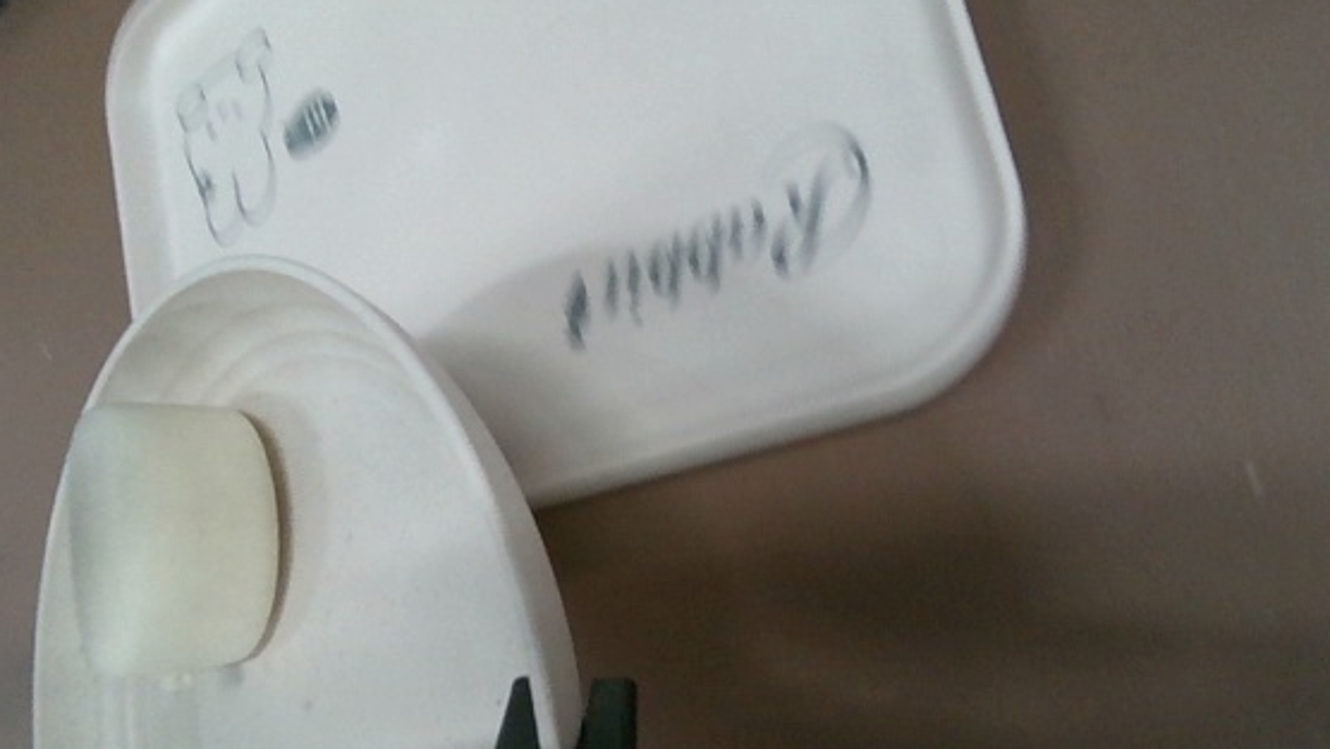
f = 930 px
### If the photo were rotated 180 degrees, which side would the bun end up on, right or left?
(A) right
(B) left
A

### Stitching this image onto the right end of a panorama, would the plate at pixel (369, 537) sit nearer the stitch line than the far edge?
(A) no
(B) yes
B

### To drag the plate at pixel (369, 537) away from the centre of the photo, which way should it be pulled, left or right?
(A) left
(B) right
A

